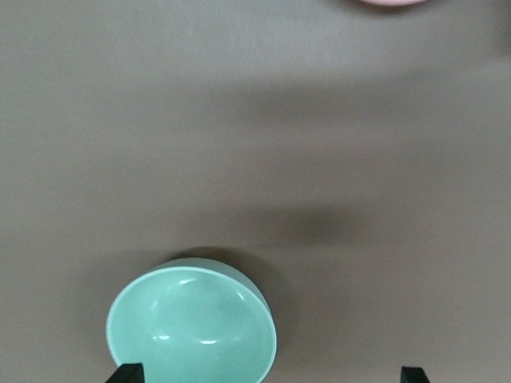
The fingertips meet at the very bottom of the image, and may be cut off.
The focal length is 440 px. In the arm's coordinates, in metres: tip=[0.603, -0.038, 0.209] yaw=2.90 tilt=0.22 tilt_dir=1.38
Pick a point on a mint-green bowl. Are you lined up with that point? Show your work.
Mint-green bowl: at (191, 319)
Spot straight below the gripper: (286, 205)
Error right in the image ≈ -0.089 m
Error up in the image ≈ -0.106 m
Image right, in the arm's axes = (cos(yaw), sin(yaw)) = (cos(2.90), sin(2.90)) = (-0.971, 0.239)
Image up, in the arm's axes = (-sin(yaw), cos(yaw)) = (-0.239, -0.971)
Move = error right · image right + error up · image up = -0.089 · (-0.971, 0.239) + (-0.106) · (-0.239, -0.971) = (0.112, 0.082) m
Target = tip + move = (0.603, -0.038) + (0.112, 0.082) = (0.715, 0.044) m
Length of the move = √(0.112² + 0.082²) = 0.139 m
Lined up (within 0.02 m)? 0.139 ≥ 0.02, so no
